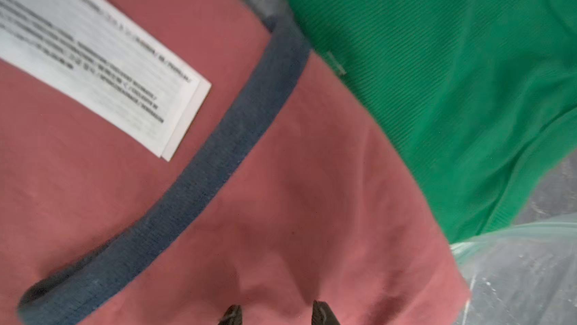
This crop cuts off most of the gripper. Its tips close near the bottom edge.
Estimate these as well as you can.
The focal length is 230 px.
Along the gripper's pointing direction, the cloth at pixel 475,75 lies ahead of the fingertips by 69 mm.
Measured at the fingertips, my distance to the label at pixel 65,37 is 119 mm.
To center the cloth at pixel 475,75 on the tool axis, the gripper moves 102 mm to the right and 86 mm up.
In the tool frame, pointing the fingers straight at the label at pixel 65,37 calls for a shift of 66 mm to the left and 96 mm up.
